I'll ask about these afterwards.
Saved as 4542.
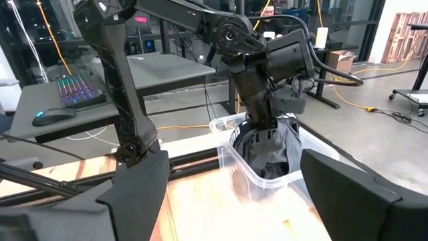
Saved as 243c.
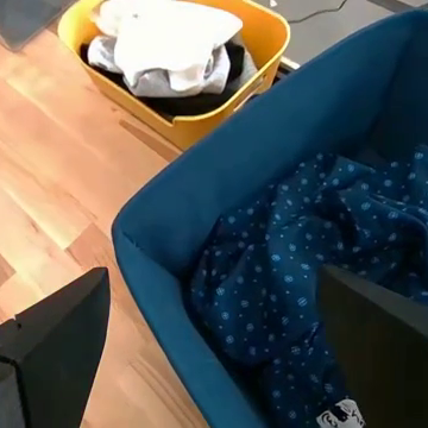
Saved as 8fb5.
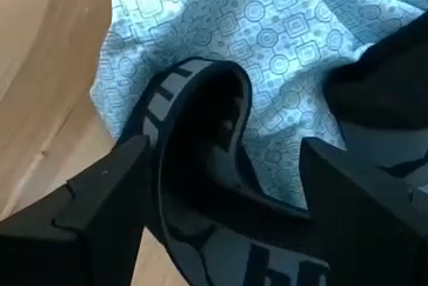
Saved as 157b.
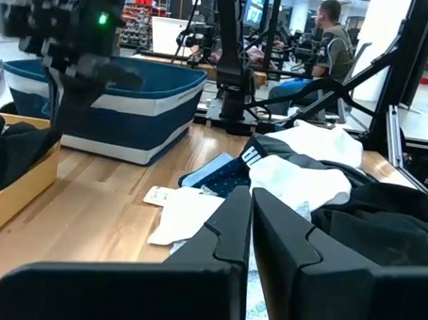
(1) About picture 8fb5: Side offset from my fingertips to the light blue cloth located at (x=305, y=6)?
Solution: Right: 0.030 m.
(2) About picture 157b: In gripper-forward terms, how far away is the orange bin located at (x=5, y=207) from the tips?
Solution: 0.199 m.
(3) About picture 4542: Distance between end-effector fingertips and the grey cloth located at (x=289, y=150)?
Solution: 0.355 m.
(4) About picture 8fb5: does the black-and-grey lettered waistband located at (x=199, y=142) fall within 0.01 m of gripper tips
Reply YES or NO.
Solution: NO.
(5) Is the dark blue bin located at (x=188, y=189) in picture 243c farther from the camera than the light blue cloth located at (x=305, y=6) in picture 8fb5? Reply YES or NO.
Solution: YES.
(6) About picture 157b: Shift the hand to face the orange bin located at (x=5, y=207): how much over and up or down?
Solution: Left: 0.255 m; down: 0.116 m.
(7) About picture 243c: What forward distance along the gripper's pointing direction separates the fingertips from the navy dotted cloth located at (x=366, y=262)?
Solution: 0.116 m.
